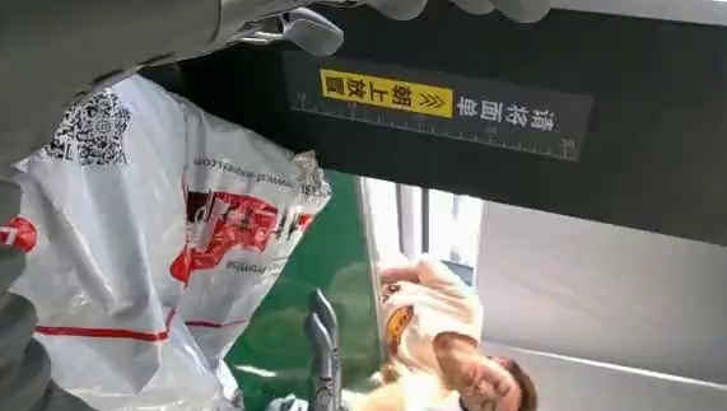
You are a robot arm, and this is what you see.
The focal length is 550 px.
pixel <521, 48> observed depth ... 295 millimetres
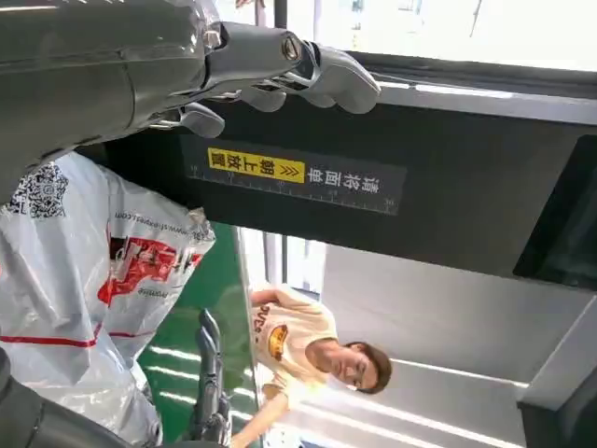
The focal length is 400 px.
pixel <586, 225> observed depth ... 309 millimetres
